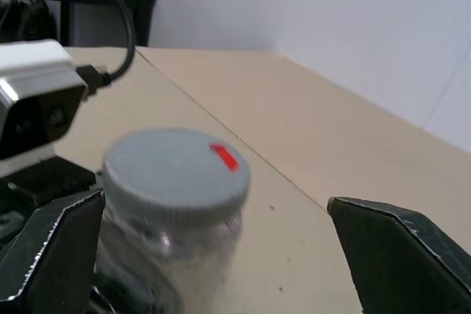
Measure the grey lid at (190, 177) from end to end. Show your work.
Real span ≈ 4.7 cm
Edges: (104, 177), (249, 177)
Apparent span = 249 − 104 = 145 px
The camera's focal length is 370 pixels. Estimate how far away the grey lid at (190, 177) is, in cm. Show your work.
Distance = focal length × real span ÷ apparent span = 370 × 4.7 ÷ 145 = 12.0 cm
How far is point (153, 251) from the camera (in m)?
0.115
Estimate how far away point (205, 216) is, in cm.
10.7
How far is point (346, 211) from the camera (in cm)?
9.3
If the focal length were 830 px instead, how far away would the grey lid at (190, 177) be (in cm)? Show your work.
Distance = focal length × real span ÷ apparent span = 830 × 4.7 ÷ 145 = 26.9 cm
